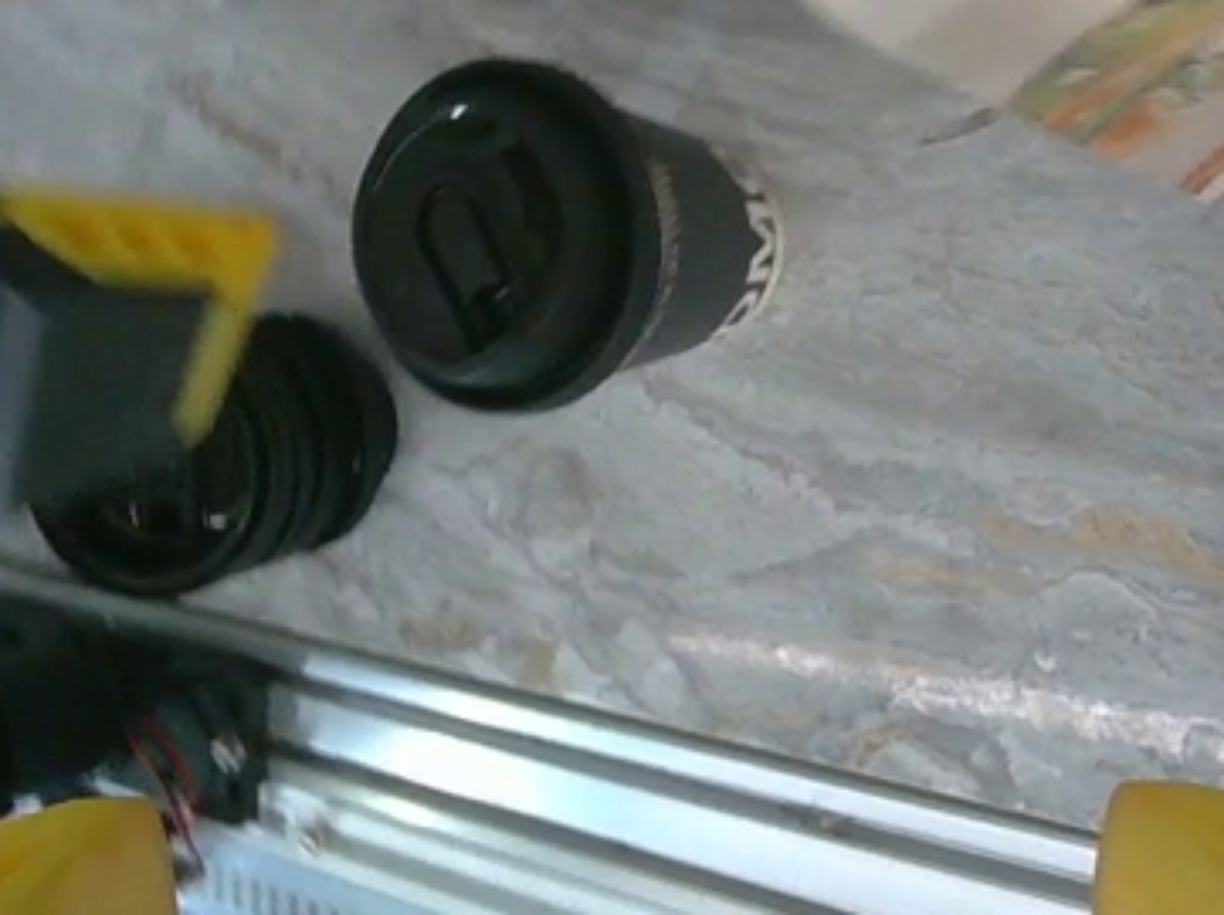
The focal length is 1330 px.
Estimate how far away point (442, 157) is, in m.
0.321
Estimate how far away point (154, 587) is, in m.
0.448
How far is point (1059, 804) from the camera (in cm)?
37.5
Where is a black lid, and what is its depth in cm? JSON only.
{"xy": [500, 208], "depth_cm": 31.2}
